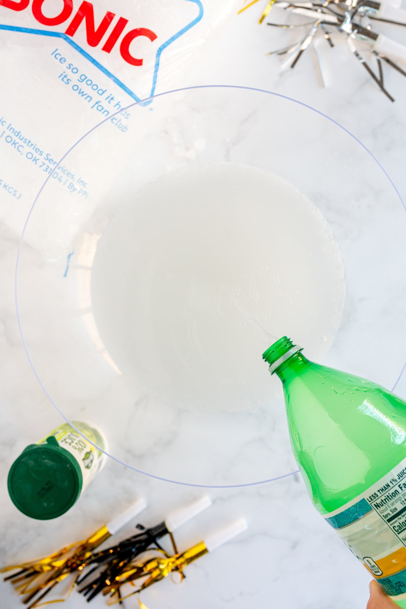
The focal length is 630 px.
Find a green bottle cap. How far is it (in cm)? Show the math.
Location: (45, 480)
Endpoints: (33, 517), (57, 440)
Apparent span = √((57 - 33)² + (517 - 440)²) = 81 px
True span ≈ 7.5 cm
Distance from the camera = focal length × true span / apparent span = 630 × 7.5 / 81 = 58.3 cm
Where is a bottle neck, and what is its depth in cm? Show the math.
Location: (292, 367)
Endpoints: (278, 377), (306, 357)
Apparent span = √((306 - 278)² + (377 - 357)²) = 34 px
True span ≈ 2.6 cm
Distance from the camera = focal length × true span / apparent span = 630 × 2.6 / 34 = 48.2 cm
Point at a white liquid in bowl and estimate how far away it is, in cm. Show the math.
Location: (213, 284)
Endpoints: (109, 355), (319, 214)
Apparent span = √((319 - 109)² + (355 - 214)²) = 253 px
True span ≈ 25.1 cm
Distance from the camera = focal length × true span / apparent span = 630 × 25.1 / 253 = 62.5 cm
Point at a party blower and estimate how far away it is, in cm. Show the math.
Location: (166, 564)
Endpoints: (104, 593), (245, 524)
Apparent span = √((245 - 104)² + (593 - 524)²) = 157 px
True span ≈ 16.7 cm
Distance from the camera = focal length × true span / apparent span = 630 × 16.7 / 157 = 67.0 cm
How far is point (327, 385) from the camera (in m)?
0.495
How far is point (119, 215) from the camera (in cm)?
63.3
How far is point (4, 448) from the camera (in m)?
0.687
